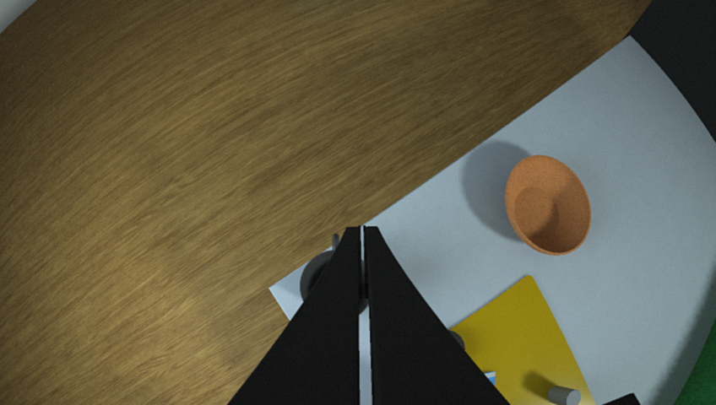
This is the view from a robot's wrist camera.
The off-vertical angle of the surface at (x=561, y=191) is 47 degrees.
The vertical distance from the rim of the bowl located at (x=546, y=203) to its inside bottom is 2.0 inches.
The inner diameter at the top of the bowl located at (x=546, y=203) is 6.8 inches.
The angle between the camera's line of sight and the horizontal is 70 degrees.
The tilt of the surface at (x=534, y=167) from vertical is 35 degrees.
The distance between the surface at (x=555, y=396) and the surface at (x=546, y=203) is 13.5 inches.
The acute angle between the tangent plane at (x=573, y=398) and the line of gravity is 90 degrees.
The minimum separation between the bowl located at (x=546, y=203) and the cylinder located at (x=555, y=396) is 8.7 inches.
